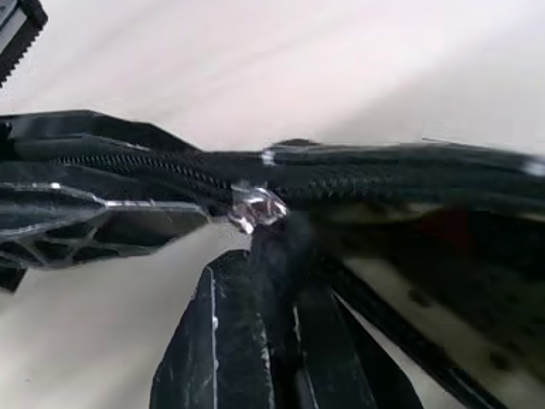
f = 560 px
Q: Find the real distance, not the image one, between the point at (43,128) and the point at (347,336). (Unit: inches) Return JSON.
A: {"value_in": 3.2}
Q: Which is more close to camera, the point at (293,382) or the point at (65,208)? Return JSON.
A: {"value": "point at (293,382)"}
Q: Estimate the distance that separates the point at (272,310) and the point at (293,382). (Unit: inches) Return JSON.
A: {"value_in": 0.4}
Q: Could you check which is nearer to the camera, the point at (43,128) or the point at (272,310)? Return JSON.
A: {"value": "point at (272,310)"}
Q: Estimate depth: the point at (347,336). (Unit: inches) Return JSON.
A: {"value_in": 2.9}
Q: How far does the camera sit from the point at (160,183)? (Unit: inches) Return JSON.
A: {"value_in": 3.4}
